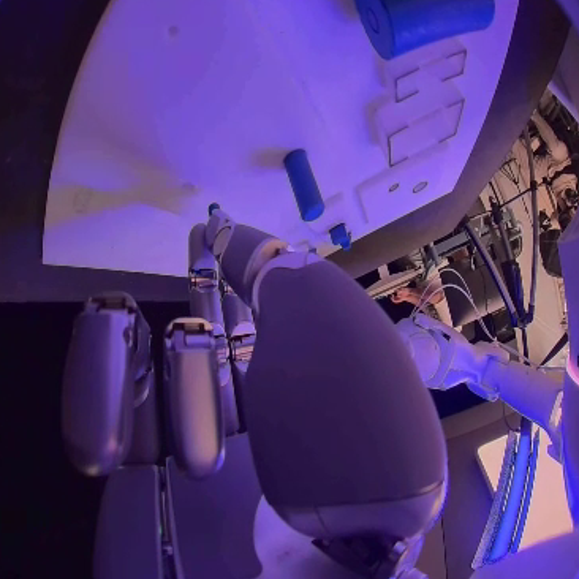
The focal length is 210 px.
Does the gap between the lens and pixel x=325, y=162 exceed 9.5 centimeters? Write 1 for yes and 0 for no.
1
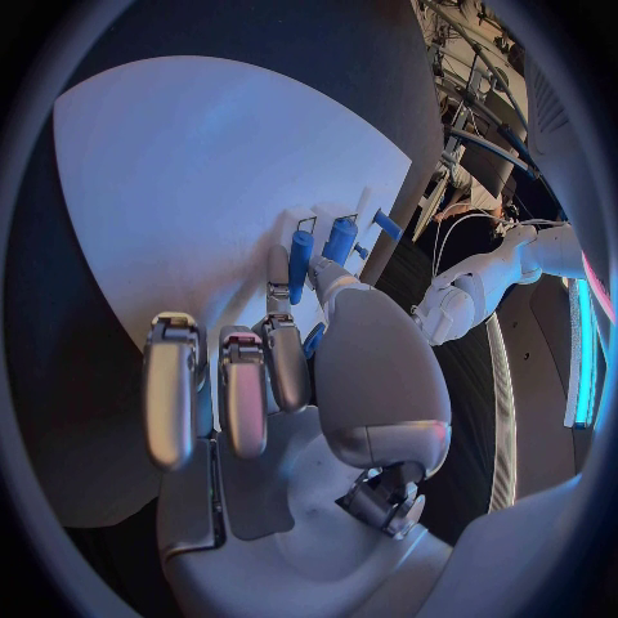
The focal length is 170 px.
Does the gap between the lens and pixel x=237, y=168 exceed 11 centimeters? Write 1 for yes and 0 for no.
0
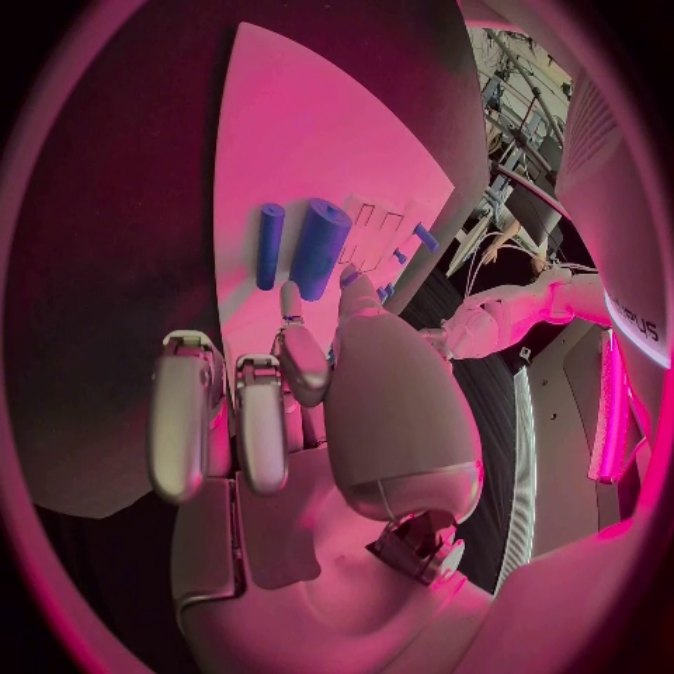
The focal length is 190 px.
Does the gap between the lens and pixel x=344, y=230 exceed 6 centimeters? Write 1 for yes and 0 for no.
1
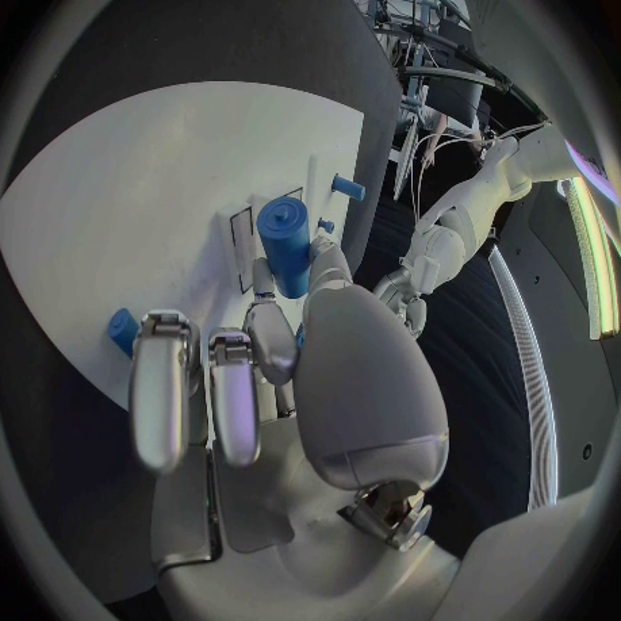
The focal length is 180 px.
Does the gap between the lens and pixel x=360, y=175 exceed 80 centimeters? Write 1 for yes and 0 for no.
0
